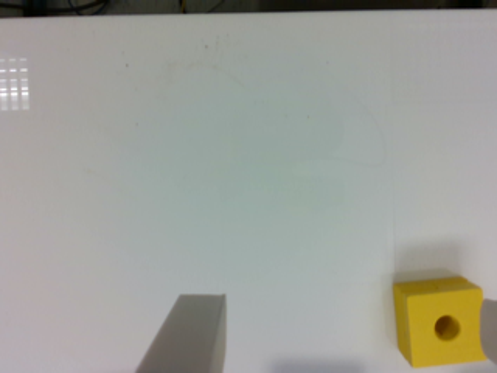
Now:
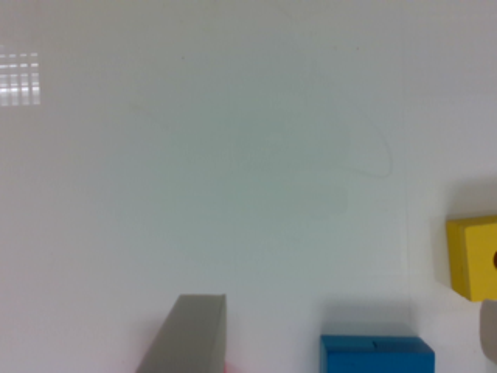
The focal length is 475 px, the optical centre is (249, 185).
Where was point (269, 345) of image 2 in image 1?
out of view
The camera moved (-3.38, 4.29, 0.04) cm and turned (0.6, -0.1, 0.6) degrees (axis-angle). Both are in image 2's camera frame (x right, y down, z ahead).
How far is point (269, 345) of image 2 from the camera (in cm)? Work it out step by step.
Match in image 1: out of view, so can't triangulate
Estimated depth ~ 35.2 cm
